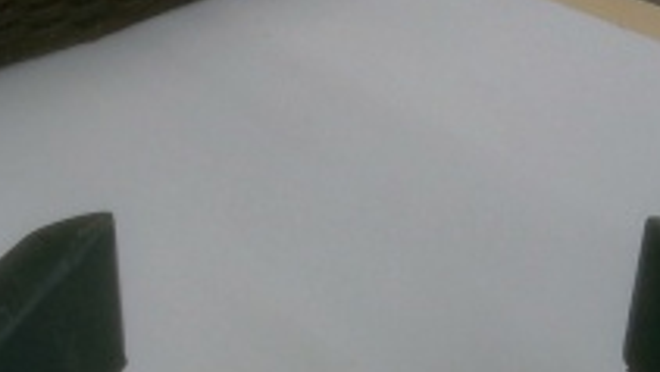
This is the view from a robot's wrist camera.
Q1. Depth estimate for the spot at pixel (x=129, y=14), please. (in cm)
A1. 40.9 centimeters

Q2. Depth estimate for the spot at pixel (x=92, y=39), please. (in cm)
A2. 39.9 centimeters

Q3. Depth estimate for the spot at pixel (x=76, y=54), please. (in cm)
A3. 38.7 centimeters

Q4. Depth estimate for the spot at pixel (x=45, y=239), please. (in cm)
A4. 8.8 centimeters

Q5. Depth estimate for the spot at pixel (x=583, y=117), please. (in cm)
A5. 35.4 centimeters

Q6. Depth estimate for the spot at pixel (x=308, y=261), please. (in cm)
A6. 27.0 centimeters

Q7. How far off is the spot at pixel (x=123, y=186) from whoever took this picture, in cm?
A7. 30.1 centimeters

